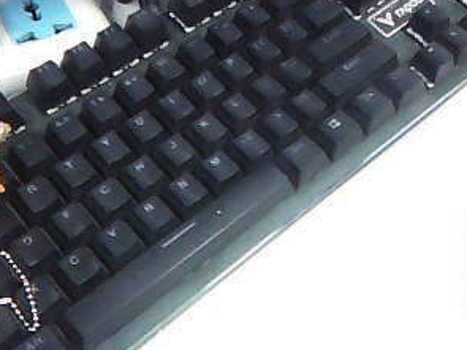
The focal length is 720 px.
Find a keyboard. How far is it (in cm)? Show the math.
Position in the image: (173, 140)
Endpoints: (123, 26), (250, 253)
Apparent size = sqrt((250 - 123)^2 + (253 - 26)^2) = 260 px
Actual size ≈ 13.1 cm
Distance = focal length * actual size / apparent size = 720 * 13.1 / 260 = 36.3 cm
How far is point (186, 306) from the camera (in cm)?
31.1
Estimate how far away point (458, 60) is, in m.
0.386
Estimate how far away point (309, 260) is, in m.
0.349
